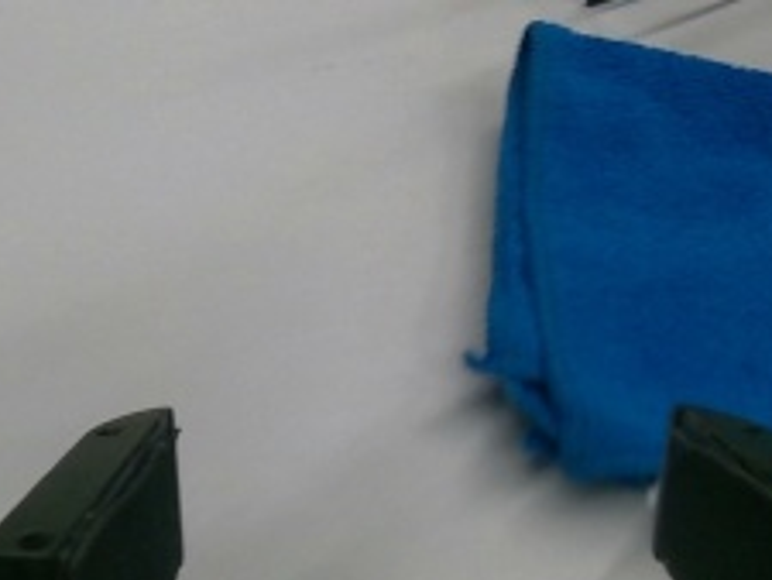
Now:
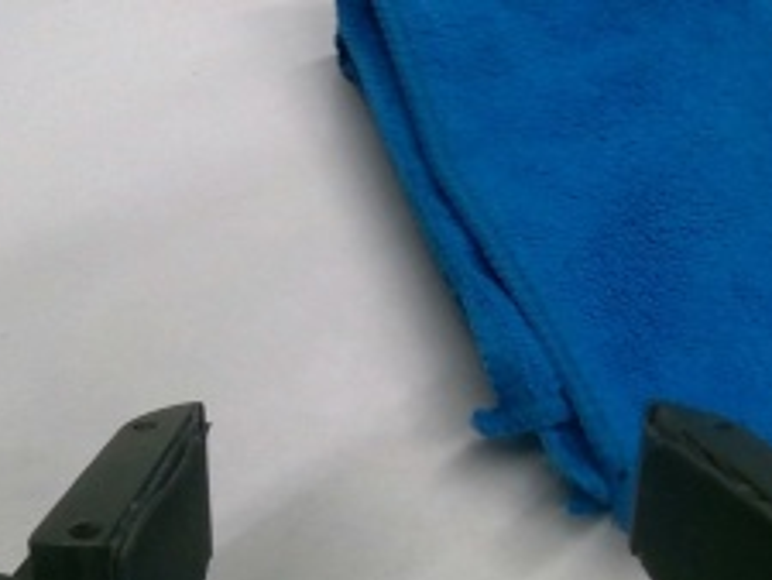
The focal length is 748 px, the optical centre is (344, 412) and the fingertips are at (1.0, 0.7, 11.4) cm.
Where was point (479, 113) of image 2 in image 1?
[584, 175]
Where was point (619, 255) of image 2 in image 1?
[649, 304]
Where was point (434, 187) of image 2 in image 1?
[518, 214]
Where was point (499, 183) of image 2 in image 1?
[573, 225]
